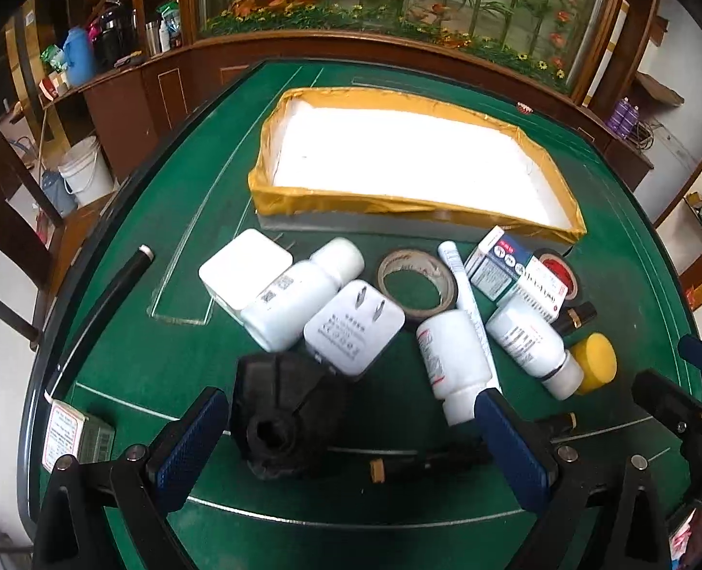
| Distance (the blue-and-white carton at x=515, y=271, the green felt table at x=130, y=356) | 10 inches |
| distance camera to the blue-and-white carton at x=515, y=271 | 7 inches |
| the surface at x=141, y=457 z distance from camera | 2 inches |
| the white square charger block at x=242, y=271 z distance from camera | 6 inches |
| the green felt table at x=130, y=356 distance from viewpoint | 6 inches |
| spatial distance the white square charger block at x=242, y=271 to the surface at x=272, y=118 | 6 inches |
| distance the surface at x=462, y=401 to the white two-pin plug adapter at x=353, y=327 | 3 inches |
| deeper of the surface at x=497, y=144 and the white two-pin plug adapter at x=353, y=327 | the surface at x=497, y=144 |
